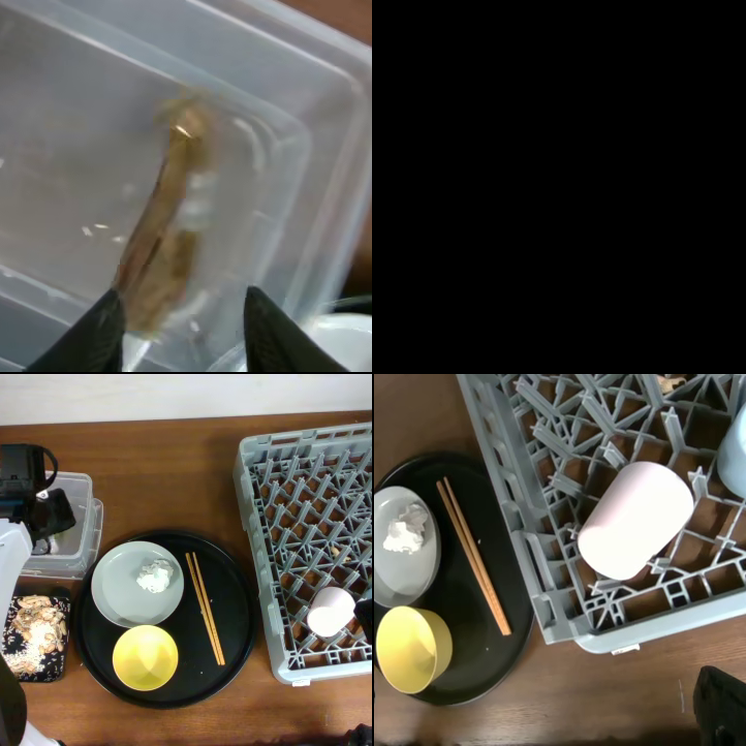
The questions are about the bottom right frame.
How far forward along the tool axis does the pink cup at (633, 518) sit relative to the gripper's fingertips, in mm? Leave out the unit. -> 184
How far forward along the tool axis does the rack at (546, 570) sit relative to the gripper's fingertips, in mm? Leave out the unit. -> 230
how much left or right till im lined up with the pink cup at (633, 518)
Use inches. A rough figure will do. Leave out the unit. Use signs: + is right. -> 3
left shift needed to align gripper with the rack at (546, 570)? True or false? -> false
